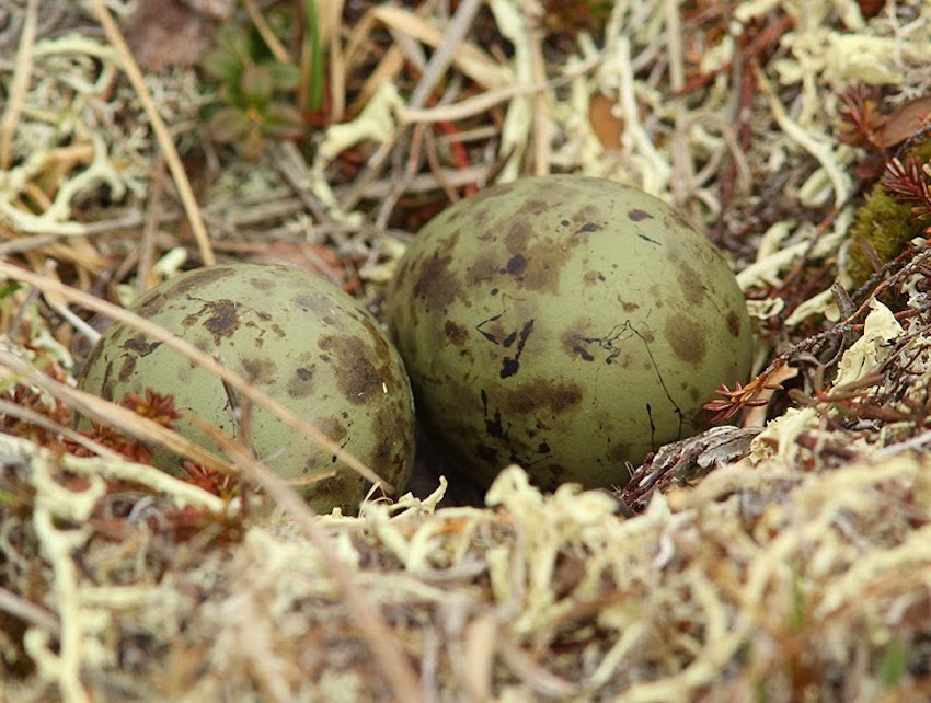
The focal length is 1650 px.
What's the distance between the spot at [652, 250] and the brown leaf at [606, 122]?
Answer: 6.5 centimetres
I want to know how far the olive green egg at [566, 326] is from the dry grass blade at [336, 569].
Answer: 6.7 centimetres
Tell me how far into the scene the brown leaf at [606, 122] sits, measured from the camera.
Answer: 29.2 centimetres
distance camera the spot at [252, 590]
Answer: 17.5 centimetres
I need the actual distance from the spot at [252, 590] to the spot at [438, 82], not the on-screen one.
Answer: 14.3 centimetres
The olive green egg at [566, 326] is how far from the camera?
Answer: 22.8 centimetres
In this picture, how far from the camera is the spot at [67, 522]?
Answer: 18.5 centimetres
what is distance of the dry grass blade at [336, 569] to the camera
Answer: 17.3 centimetres
